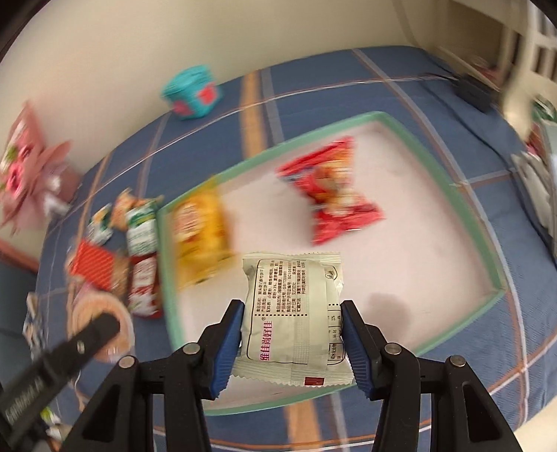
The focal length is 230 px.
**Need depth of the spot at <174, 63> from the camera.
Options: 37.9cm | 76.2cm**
37.9cm

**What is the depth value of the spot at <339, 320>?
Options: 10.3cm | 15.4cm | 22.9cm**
10.3cm

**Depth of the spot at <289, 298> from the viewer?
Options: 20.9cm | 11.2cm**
11.2cm

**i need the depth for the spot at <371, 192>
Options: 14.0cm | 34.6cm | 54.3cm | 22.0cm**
22.0cm

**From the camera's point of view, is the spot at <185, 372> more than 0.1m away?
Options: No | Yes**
No

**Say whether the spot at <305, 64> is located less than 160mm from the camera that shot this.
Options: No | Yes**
No

